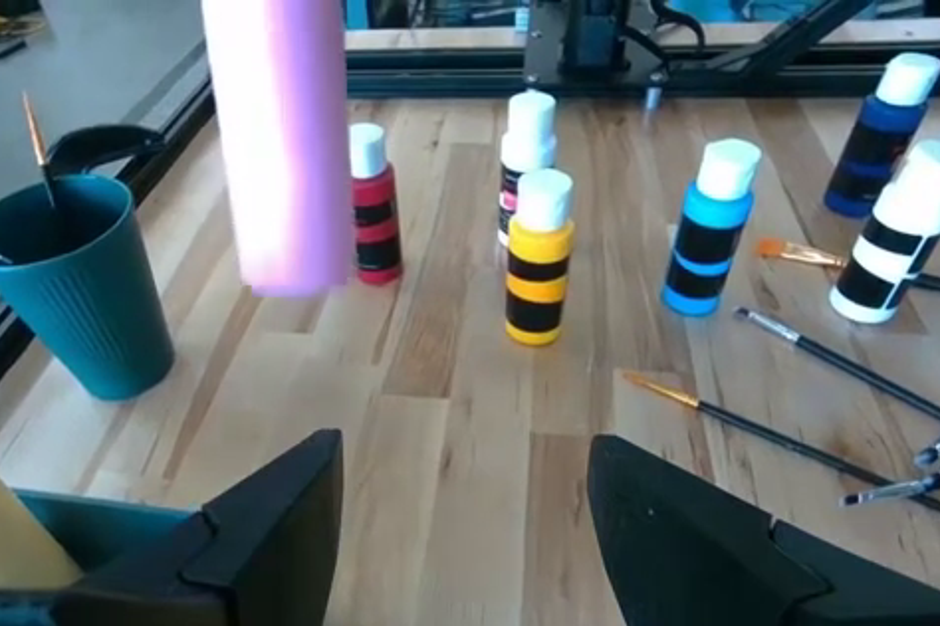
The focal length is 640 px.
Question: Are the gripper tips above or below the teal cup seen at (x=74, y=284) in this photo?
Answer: In the photo, the gripper tips are below the teal cup seen at (x=74, y=284).

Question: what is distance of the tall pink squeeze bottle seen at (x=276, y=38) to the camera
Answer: It's 21.1 centimetres away.

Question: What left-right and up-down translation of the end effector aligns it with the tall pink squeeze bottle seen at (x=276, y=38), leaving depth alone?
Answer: 5.6 centimetres to the left and 8.4 centimetres up.

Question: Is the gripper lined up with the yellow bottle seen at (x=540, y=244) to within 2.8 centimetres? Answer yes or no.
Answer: no

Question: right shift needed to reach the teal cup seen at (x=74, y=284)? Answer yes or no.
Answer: no

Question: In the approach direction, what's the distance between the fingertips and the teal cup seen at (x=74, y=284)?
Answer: 19.9 centimetres along the approach axis.

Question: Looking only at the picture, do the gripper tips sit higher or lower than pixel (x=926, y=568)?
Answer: The gripper tips are higher in the picture.

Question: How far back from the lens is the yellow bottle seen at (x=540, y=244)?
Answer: I'd say 32.8 centimetres.

